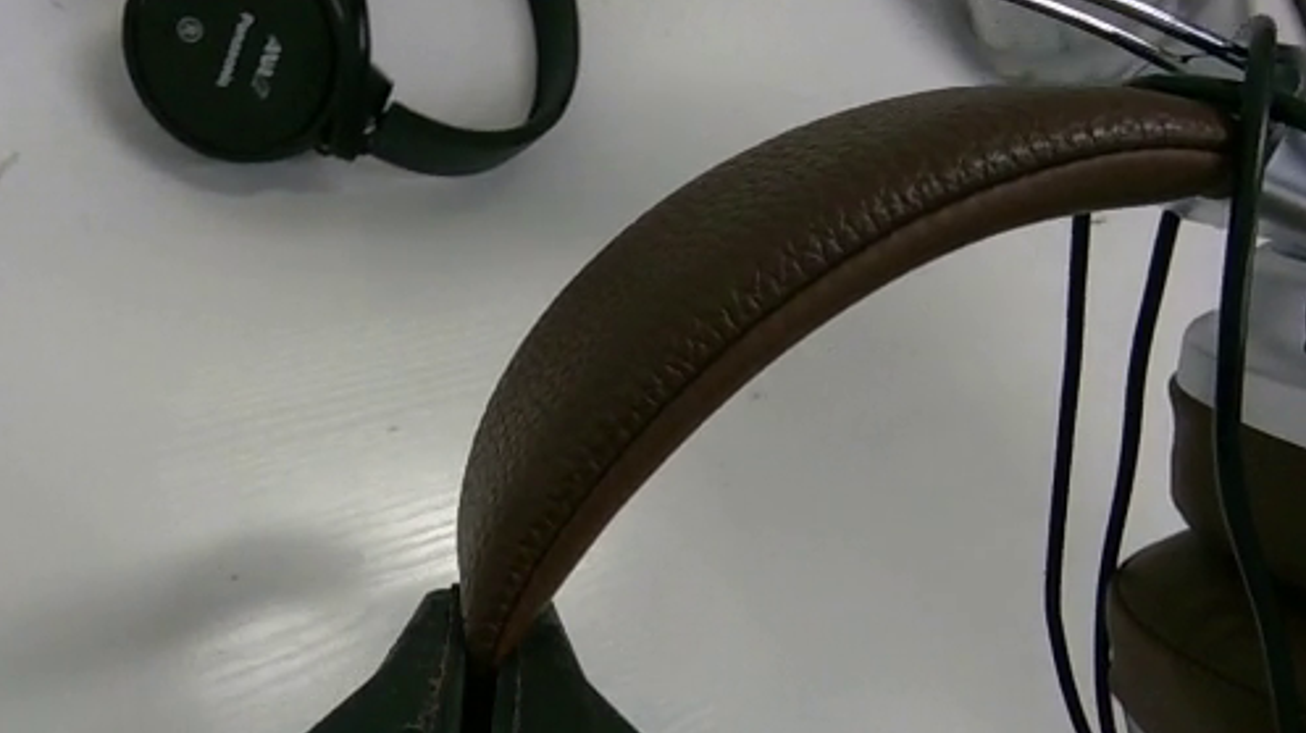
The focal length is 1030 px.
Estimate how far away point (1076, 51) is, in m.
0.47
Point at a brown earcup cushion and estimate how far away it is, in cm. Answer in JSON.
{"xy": [1191, 684], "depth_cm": 15.7}
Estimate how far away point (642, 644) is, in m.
0.37
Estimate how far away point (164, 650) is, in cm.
30.5
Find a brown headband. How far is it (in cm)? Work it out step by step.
Position in the image: (844, 203)
Opposite edges: (461, 508), (1112, 87)
Span in pixels = √((1112 - 461)² + (508 - 87)²) = 775 px
Actual span ≈ 8.6 cm
Depth = focal length × actual span / span in pixels = 1030 × 8.6 / 775 = 11.4 cm
